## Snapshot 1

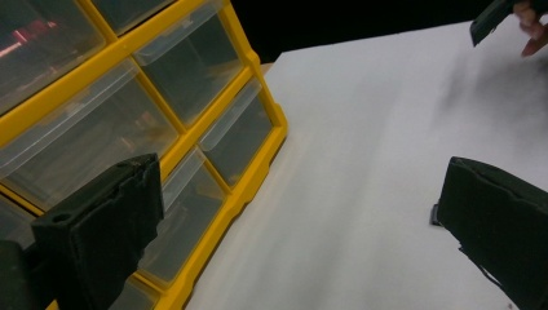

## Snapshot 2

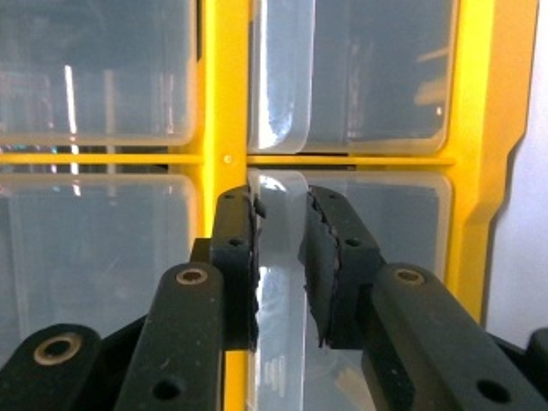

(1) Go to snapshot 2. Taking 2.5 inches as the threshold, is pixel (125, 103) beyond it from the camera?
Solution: yes
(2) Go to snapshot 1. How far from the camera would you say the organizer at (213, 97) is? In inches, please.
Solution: 12
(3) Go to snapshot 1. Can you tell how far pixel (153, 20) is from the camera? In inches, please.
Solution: 9
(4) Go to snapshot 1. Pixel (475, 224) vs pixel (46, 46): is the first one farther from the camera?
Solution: no
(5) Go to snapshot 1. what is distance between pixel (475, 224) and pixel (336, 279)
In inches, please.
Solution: 7
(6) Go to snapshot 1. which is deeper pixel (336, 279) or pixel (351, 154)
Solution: pixel (351, 154)
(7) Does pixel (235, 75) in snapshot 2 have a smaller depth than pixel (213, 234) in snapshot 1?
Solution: yes
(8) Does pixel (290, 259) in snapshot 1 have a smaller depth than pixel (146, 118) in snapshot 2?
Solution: no
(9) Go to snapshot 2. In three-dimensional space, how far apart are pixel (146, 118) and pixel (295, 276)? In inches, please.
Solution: 2
